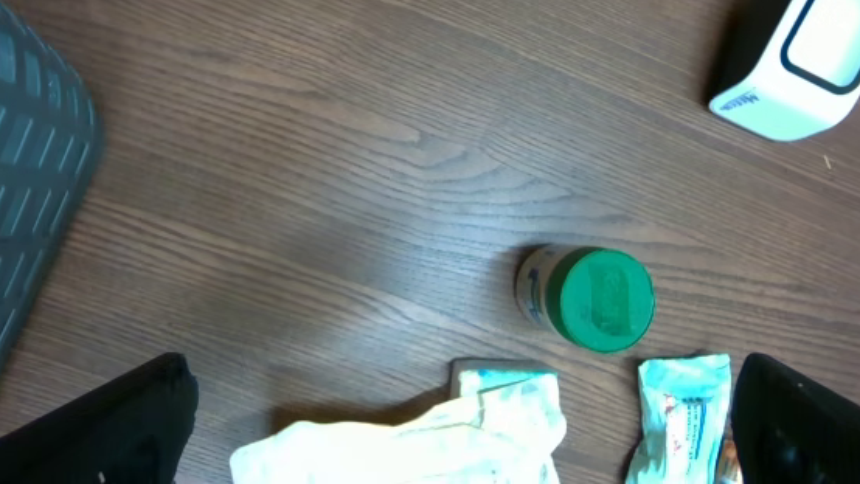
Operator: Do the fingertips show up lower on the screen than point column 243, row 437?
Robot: No.
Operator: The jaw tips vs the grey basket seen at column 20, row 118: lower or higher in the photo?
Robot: Lower.
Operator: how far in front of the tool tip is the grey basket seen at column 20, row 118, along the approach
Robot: 14.5 cm.
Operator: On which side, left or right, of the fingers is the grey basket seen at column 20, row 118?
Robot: Left.
